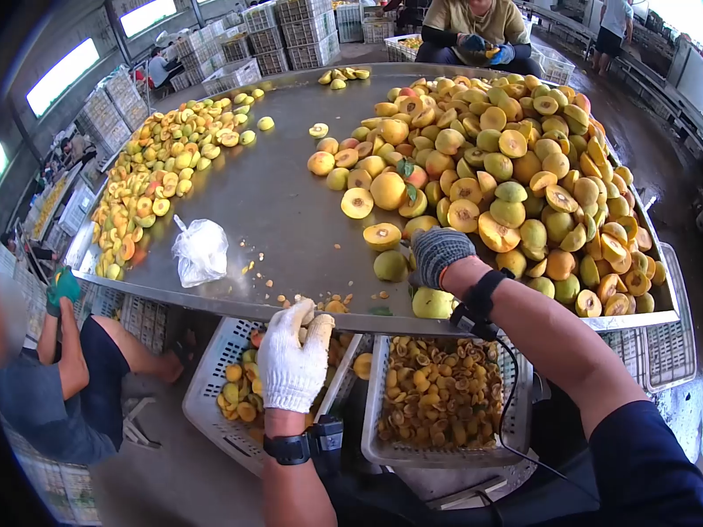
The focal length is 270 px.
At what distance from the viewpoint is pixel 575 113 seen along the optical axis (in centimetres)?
34.1

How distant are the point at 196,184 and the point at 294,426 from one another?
82.8 centimetres

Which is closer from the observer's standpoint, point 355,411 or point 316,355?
point 316,355

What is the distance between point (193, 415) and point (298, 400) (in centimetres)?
51.0

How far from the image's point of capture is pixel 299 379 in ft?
0.889

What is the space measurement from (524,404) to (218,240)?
0.758 m

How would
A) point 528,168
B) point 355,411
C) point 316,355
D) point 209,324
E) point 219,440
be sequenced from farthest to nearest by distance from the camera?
1. point 209,324
2. point 355,411
3. point 219,440
4. point 528,168
5. point 316,355

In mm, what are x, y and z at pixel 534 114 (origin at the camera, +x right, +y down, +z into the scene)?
(388, -333, 423)

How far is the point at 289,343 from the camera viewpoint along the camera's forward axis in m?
0.289

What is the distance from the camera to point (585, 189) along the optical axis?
337 millimetres

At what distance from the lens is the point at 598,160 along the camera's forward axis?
34.7 cm

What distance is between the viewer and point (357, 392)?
705 mm

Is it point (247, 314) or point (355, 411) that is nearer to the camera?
point (247, 314)

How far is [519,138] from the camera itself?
1.310ft

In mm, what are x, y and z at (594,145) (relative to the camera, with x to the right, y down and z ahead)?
(479, -246, 337)

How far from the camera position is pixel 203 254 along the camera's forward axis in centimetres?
49.2

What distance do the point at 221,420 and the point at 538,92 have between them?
117.6 centimetres

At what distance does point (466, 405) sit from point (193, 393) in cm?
69.8

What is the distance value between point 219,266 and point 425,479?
81.2 cm

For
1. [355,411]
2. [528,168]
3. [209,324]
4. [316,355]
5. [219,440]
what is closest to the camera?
[316,355]

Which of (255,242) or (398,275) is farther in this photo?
(255,242)

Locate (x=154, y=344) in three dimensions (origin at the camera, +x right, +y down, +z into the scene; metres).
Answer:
(-0.859, 0.336, 0.893)

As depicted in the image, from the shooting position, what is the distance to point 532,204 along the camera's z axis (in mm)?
408
